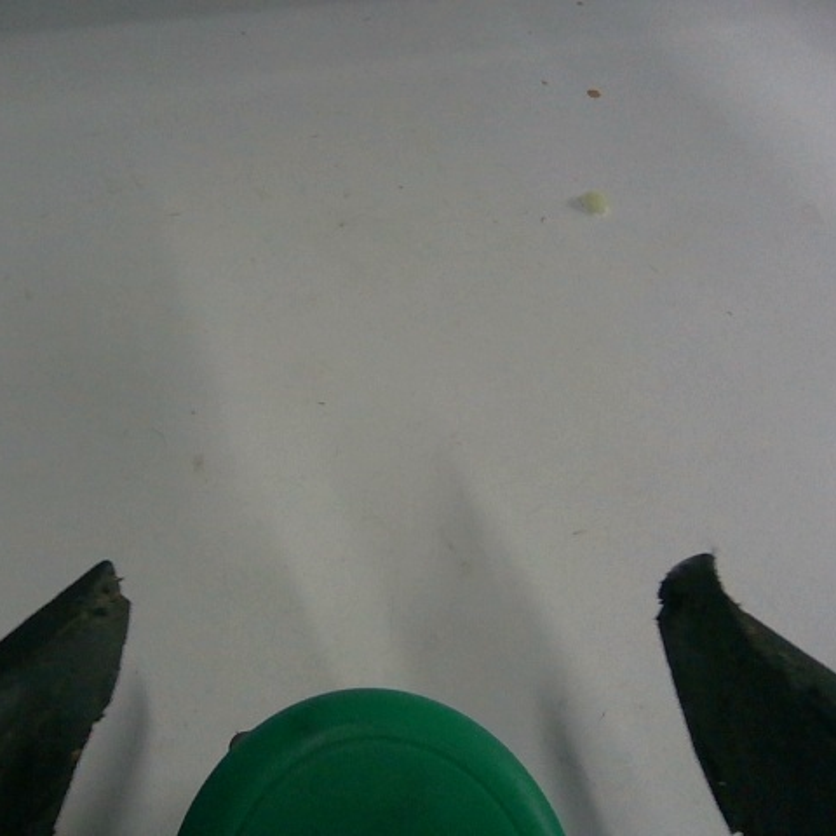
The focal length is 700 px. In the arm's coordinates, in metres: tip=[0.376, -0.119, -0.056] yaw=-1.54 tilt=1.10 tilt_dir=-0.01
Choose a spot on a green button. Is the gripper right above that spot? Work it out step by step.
Green button: pixel (370, 765)
Where the gripper would land: (353, 667)
Gap right in the image ~ -0.006 m (measured parallel to the ground, though from here the point appears right of the landing spot)
Gap up in the image ~ -0.026 m
Image right, in the arm's axes = (cos(yaw), sin(yaw)) = (cos(-1.54), sin(-1.54)) = (0.031, -1.000)
Image up, in the arm's axes = (-sin(yaw), cos(yaw)) = (1.000, 0.031)
Move = gap right * image right + gap up * image up = -0.006 * (0.031, -1.000) + (-0.026) * (1.000, 0.031) = (-0.026, 0.005) m
Goal = tip + move = (0.376, -0.119) + (-0.026, 0.005) = (0.350, -0.114) m
Distance to move = sqrt((-0.026)**2 + 0.005**2) = 0.026 m
Lined up (within 0.02 m)? 0.026 >= 0.02, so no
